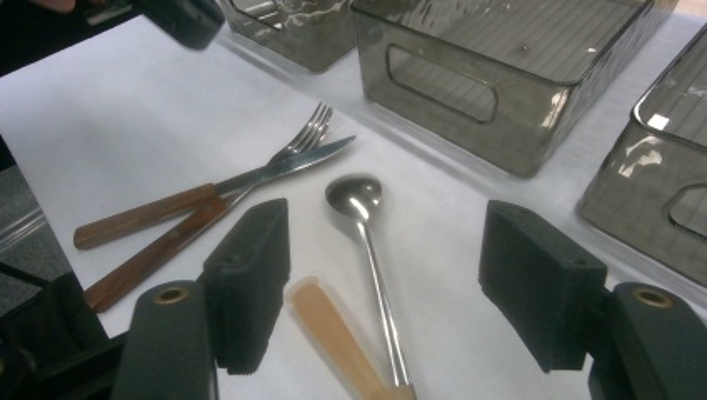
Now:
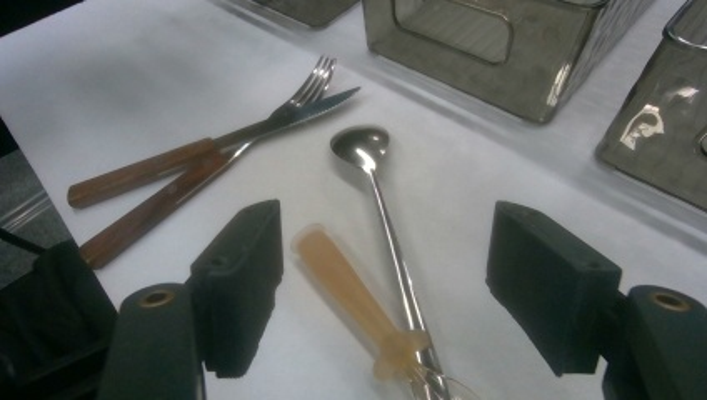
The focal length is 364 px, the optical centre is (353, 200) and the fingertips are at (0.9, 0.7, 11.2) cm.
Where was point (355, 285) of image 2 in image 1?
[345, 339]
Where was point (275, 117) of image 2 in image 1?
[274, 163]
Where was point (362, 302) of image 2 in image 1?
[351, 356]
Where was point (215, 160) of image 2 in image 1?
[216, 206]
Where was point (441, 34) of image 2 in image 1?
[431, 90]
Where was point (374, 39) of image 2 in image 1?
[369, 86]
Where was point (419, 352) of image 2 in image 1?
out of view
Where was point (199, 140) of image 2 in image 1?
[201, 185]
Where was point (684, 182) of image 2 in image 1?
[657, 243]
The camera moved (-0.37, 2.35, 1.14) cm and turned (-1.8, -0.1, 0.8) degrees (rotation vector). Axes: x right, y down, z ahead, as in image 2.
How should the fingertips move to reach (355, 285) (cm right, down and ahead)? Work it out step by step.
In image 1: (345, 339)
Lens distortion: small
With the camera's turn undone = (345, 339) rotated by (1.8, 0.1, -0.8) degrees = (348, 326)
Disparity in y = 326 − 285 = 41 px
Pixels from centre = 326 − 200 = 126 px
Depth = (focal length × move down − pixels from centre × move ahead) / disparity = (364 × 2.35 − 126 × 1.14) / 41 = (855.4 − 143.64) / 41 = 711.76 / 41 = 17.4 cm
Right of the camera = (x − centre x) × depth / focal length = (355 − 353) × 17.4 / 364 = 0.1 cm
Down from the camera = (y − centre y) × depth / focal length = (285 − 200) × 17.4 / 364 = 4.1 cm
From the fingertips = (right, down, depth) − fingertips = (0.1, 4.1, 17.4) − (0.9, 0.7, 11.2) = (-0.8, 3.4, 6.2) cm
Between the fingers? no
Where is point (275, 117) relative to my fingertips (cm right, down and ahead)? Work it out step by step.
In image 1: (274, 163)
Lens distortion: small
With the camera's turn undone = (274, 163) rotated by (1.8, 0.1, -0.8) degrees = (274, 153)
Disparity in y = 153 − 117 = 36 px
Pixels from centre = 153 − 200 = -47 px
Depth = (focal length × move down − pixels from centre × move ahead) / disparity = (364 × 2.35 − (-47) × 1.14) / 36 = (855.4 − (-53.58)) / 36 = 908.98 / 36 = 25.2 cm
Right of the camera = (x − centre x) × depth / focal length = (275 − 353) × 25.2 / 364 = -5.4 cm
Down from the camera = (y − centre y) × depth / focal length = (117 − 200) × 25.2 / 364 = -5.7 cm
From the fingertips = (right, down, depth) − fingertips = (-5.4, -5.7, 25.2) − (0.9, 0.7, 11.2) = (-6.3, -6.4, 14.0) cm
Between the fingers? no
